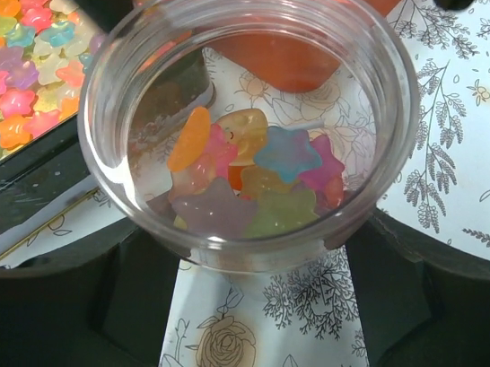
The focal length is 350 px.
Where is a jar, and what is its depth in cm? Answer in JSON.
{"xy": [280, 19], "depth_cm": 8.9}
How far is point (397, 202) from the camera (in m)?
0.18
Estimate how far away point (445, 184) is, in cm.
18.4
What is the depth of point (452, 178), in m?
0.18
